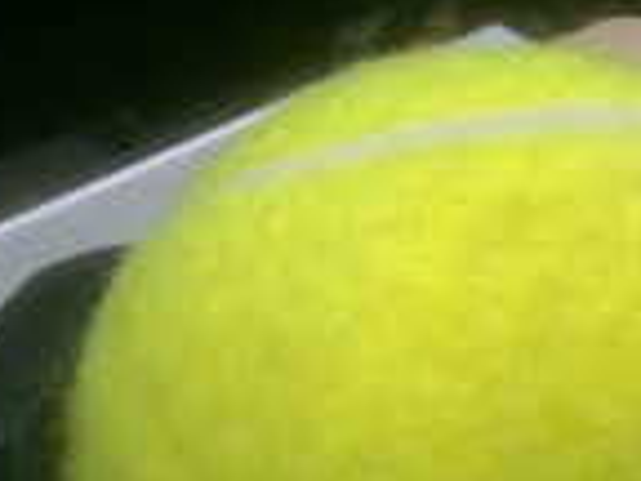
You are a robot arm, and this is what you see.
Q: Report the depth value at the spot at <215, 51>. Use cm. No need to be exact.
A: 128 centimeters.
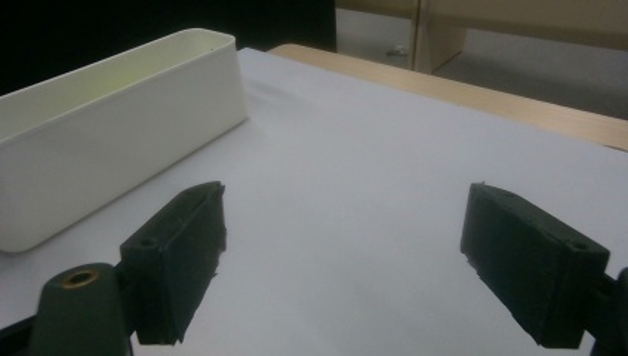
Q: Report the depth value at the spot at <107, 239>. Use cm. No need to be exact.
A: 28 centimeters.
